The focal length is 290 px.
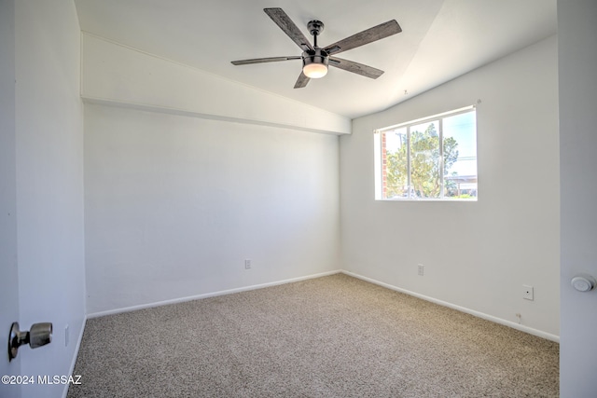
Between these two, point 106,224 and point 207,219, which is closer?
point 106,224

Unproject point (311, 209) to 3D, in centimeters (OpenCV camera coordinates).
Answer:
(20, 16, 460)

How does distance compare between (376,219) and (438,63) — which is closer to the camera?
(438,63)

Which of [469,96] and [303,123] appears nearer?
[469,96]

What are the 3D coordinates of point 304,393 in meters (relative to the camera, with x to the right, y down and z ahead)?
(0.04, 1.23, 1.86)

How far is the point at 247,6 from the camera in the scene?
7.27 feet

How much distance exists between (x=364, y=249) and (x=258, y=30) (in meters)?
3.21

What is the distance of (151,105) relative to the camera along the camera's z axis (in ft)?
10.4

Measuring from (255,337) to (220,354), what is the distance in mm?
366

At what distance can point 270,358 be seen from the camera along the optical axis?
2279mm

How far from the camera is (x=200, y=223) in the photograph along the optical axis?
12.1 ft

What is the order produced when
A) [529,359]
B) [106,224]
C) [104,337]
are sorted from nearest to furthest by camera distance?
[529,359] → [104,337] → [106,224]

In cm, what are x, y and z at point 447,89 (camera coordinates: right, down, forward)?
(164, -121, 324)

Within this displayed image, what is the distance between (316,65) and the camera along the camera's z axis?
218 centimetres

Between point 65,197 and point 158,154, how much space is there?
1486 mm

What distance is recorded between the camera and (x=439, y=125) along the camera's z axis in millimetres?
3418

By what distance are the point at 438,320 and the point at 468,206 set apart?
1.20m

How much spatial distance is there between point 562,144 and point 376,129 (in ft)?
9.62

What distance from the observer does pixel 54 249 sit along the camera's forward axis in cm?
167

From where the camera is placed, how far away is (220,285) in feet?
12.6

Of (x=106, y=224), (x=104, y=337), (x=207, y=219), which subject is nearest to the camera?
(x=104, y=337)

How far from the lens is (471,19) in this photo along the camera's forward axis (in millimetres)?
2182

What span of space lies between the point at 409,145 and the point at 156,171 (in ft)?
10.3
